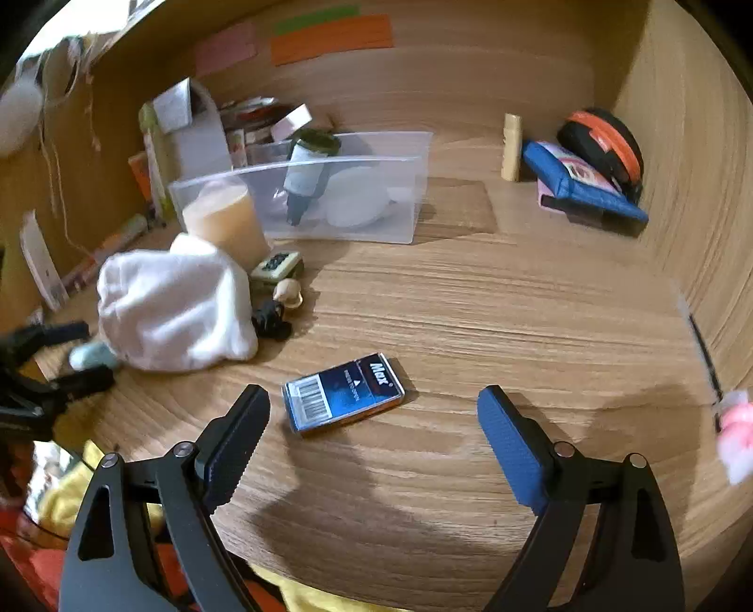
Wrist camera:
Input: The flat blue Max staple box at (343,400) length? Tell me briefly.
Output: Roughly 2 inches at its longest.
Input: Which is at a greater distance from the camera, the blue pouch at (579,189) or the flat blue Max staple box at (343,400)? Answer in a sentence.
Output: It's the blue pouch.
